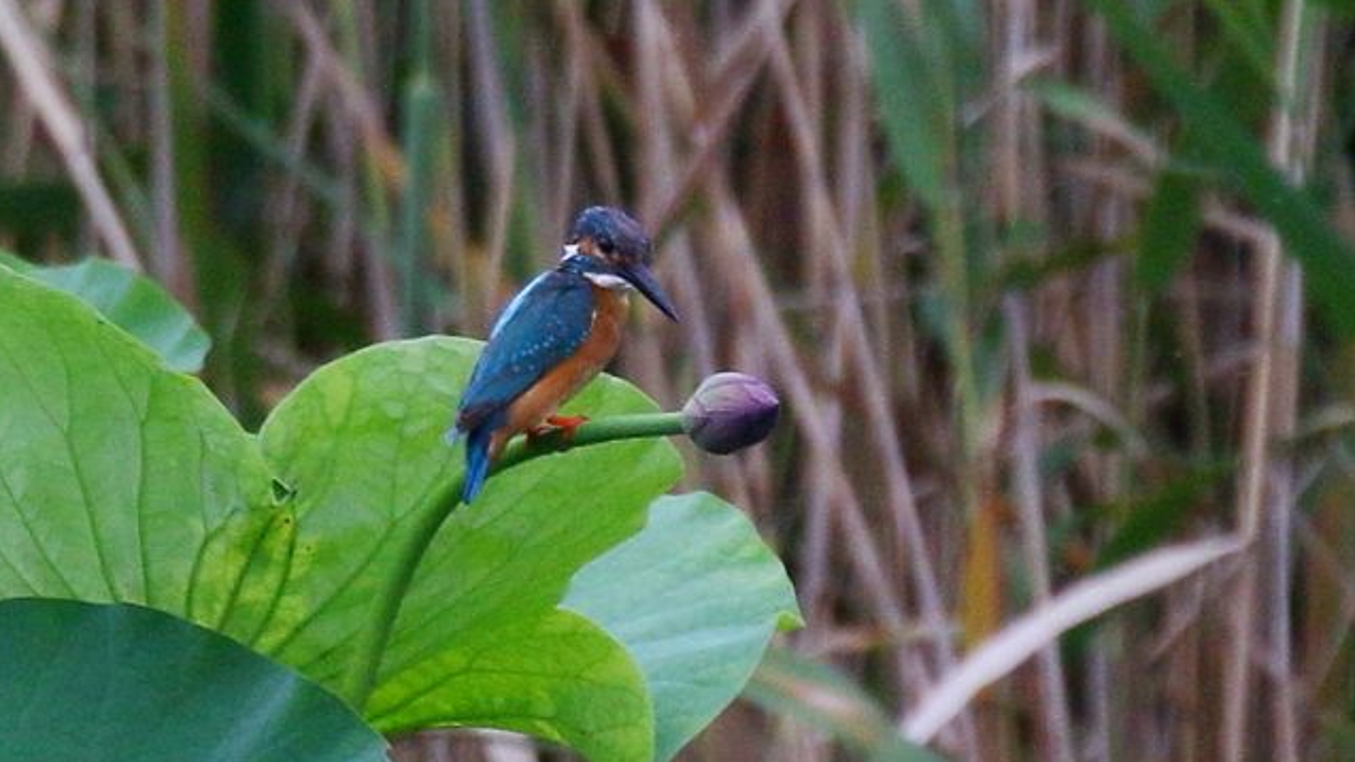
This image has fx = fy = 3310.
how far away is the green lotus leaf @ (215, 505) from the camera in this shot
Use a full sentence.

From where the picture was taken, the green lotus leaf @ (215, 505) is about 1.20 meters away.

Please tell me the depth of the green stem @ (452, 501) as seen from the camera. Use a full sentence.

The distance between the lens and the green stem @ (452, 501) is 1.11 meters.

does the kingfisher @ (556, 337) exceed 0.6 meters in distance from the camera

Yes

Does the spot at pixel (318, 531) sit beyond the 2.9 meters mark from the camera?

No

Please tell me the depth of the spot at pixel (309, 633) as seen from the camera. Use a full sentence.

The spot at pixel (309, 633) sits 1.24 meters from the camera.

